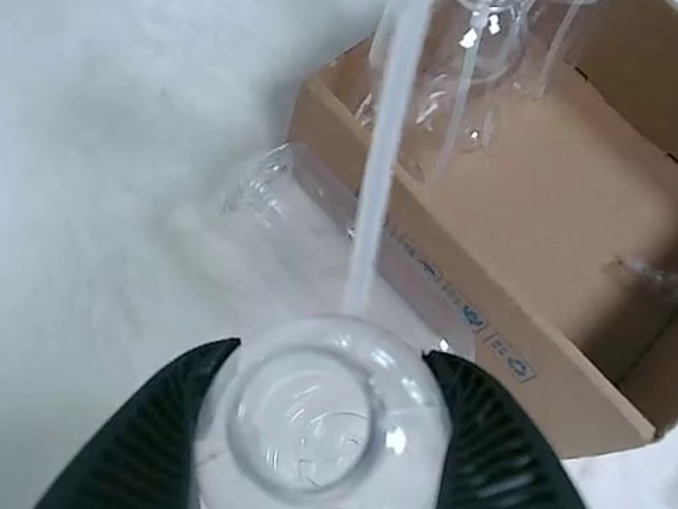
1. For this photo, is point column 355, row 125 or the box near column 552, row 226 closer to the camera? Tell me briefly.
Point column 355, row 125.
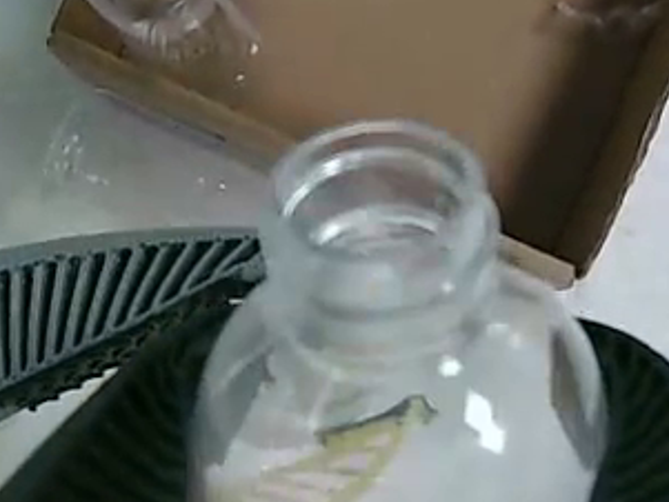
2. For this photo, is point column 623, row 16 or point column 312, row 387 closer to the camera? Tell me briefly.
Point column 312, row 387.
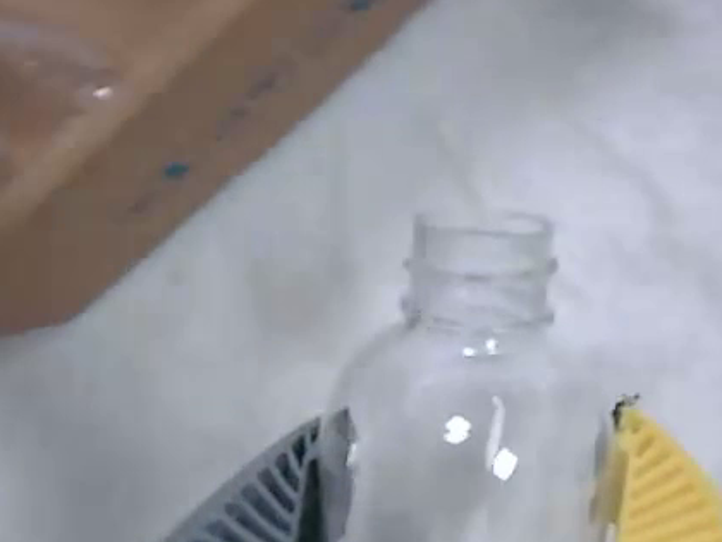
3. For this photo, is the cardboard box near column 145, row 123 or point column 538, row 195 closer to the camera? Tell me briefly.
The cardboard box near column 145, row 123.
